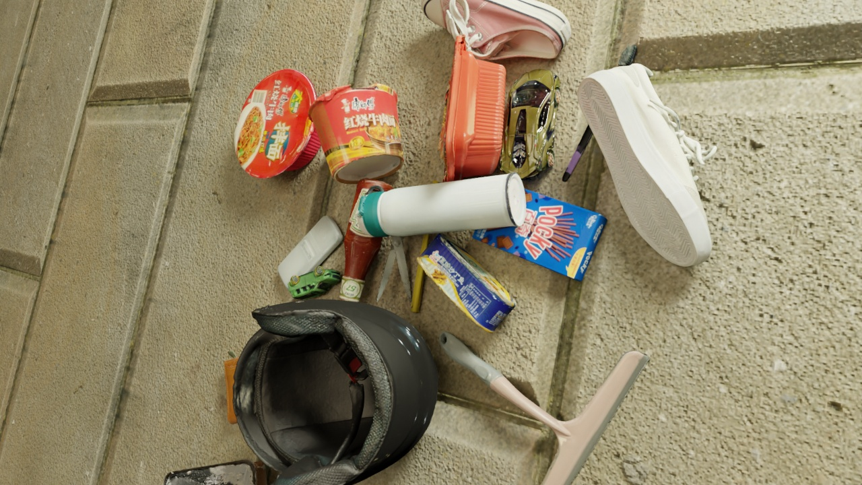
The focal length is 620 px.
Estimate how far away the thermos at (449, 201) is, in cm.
80.7
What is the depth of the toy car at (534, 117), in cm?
81.5
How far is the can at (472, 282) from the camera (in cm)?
80.2
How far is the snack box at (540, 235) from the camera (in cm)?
78.6
